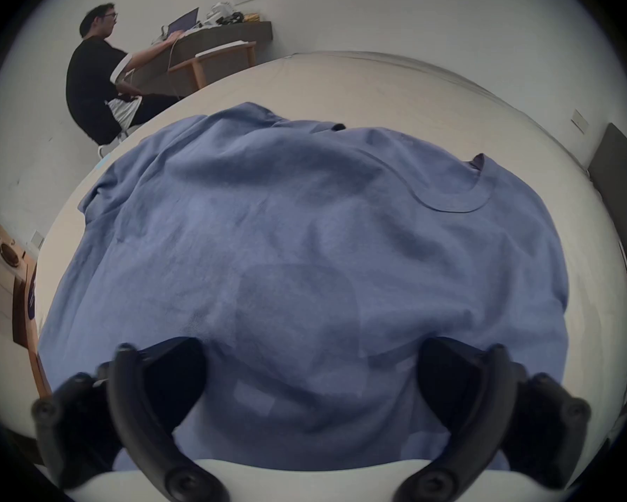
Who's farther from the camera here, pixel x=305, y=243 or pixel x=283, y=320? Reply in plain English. Pixel x=305, y=243 is farther.
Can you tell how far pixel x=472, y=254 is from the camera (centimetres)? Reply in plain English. I'd estimate 14.3 cm.
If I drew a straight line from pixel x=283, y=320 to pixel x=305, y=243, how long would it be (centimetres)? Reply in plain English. About 5.9 cm.
